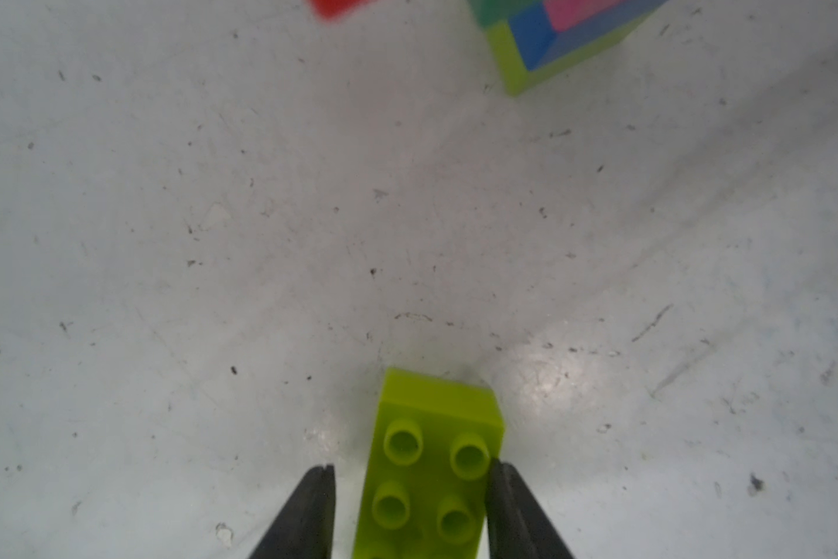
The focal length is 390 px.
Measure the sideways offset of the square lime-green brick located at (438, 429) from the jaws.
Right by 0.6 cm.
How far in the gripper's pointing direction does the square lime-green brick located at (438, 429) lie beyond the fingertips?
0.6 cm.
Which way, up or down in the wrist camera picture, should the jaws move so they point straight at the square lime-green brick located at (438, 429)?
Up.
